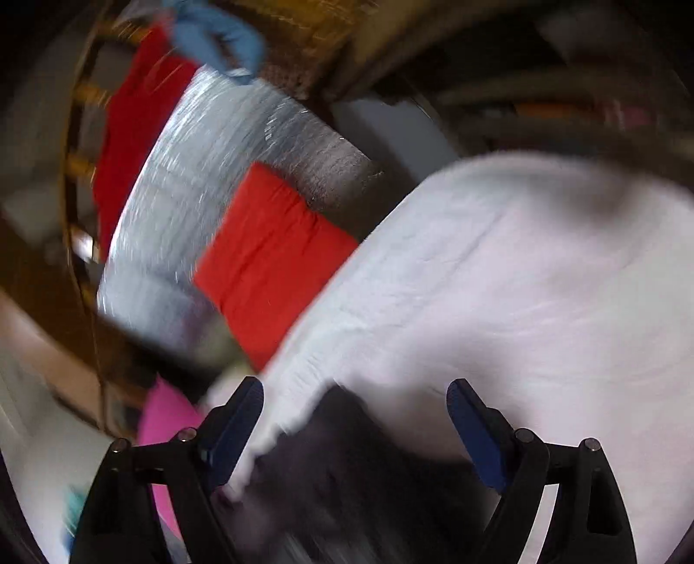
Quick one: the surface at (132, 298) nearer the lens than the surface at (263, 89)? (Y/N)
Answer: N
Any idea how far the surface at (489, 483) is from the surface at (443, 86)?
Answer: about 80.5 centimetres
Where along the depth axis is the surface at (260, 156), counting from the camera?
Answer: about 57.9 centimetres
what depth is the surface at (522, 254) at
Answer: about 19.5 centimetres
Using depth, how far is the surface at (522, 254) from the surface at (263, 89)?
Answer: about 66.5 centimetres
I'm trying to tell which is farther from the camera, the surface at (386, 156) or the surface at (489, 483).
Answer: the surface at (386, 156)
camera to the surface at (443, 86) distance pls
Answer: about 50.0 centimetres
